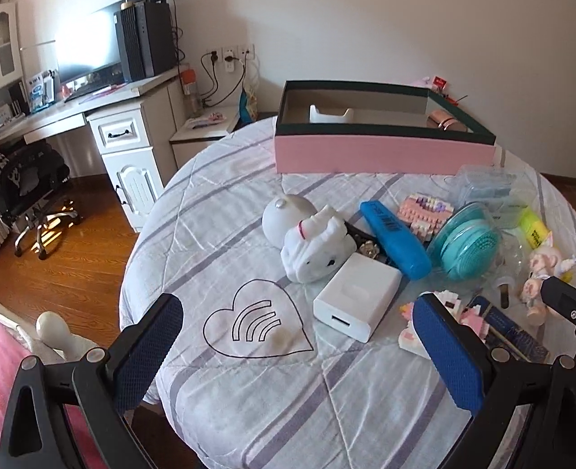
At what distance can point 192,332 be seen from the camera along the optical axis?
0.169 meters

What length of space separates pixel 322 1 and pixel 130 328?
4.989 feet

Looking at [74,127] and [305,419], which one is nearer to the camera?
[305,419]

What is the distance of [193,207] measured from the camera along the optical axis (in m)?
0.265

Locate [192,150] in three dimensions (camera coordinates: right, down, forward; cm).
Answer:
(-44.4, -37.8, 118.6)

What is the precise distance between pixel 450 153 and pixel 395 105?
233 mm

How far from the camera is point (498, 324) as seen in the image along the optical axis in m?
0.139

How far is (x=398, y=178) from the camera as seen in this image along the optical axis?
0.300 m

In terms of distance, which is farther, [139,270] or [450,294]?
[139,270]

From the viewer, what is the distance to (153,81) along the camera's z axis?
93.6cm

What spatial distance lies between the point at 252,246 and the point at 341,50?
1.388 meters

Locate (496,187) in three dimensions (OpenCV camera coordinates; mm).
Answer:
(191, -40, 199)

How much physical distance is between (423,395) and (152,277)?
0.688 feet

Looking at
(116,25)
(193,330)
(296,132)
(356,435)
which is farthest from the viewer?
(116,25)

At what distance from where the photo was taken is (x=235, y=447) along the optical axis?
120mm

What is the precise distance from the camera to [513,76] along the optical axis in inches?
43.98

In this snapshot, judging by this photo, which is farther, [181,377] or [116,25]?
[116,25]

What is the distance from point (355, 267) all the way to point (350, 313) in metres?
0.037

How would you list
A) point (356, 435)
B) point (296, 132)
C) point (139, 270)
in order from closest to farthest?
1. point (356, 435)
2. point (139, 270)
3. point (296, 132)

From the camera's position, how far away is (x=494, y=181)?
0.197m

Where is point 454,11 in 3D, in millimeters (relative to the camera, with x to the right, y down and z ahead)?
(921, -1209, 941)

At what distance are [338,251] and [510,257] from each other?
17.0 centimetres

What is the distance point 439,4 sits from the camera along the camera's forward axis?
3.063 feet
